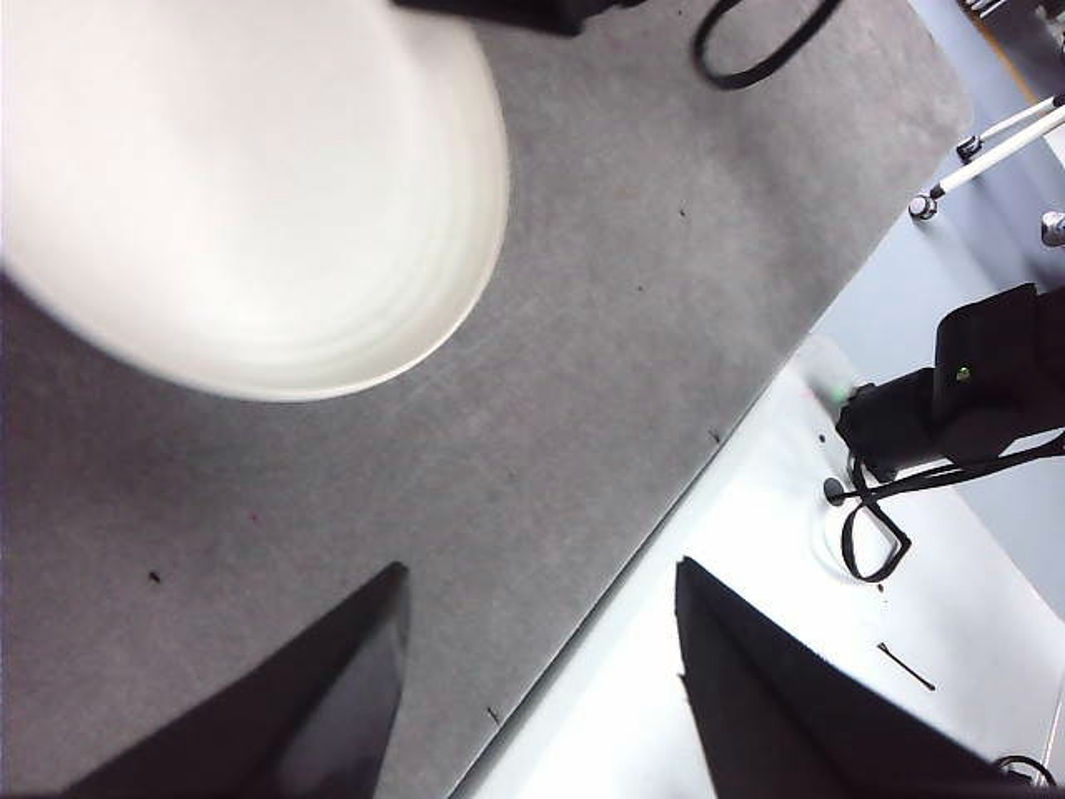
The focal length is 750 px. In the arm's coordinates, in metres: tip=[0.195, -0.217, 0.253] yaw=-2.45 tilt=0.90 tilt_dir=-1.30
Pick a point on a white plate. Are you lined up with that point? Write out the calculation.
White plate: at (257, 187)
Going straight down, the gripper lands at: (290, 686)
Offset right in the picture: about -0.051 m
Offset up in the picture: about 0.173 m
Picture right, in the arm's axes = (cos(yaw), sin(yaw)) = (cos(-2.45), sin(-2.45)) = (-0.770, -0.638)
Picture up, in the arm's axes = (-sin(yaw), cos(yaw)) = (0.638, -0.770)
Move = offset right * picture right + offset up * picture up = -0.051 * (-0.770, -0.638) + 0.173 * (0.638, -0.770) = (0.150, -0.101) m
Goal = tip + move = (0.195, -0.217) + (0.150, -0.101) = (0.345, -0.318) m
Distance to move = sqrt(0.150^2 + (-0.101)^2) = 0.181 m
Lined up (within 0.02 m)? 0.181 >= 0.02, so no
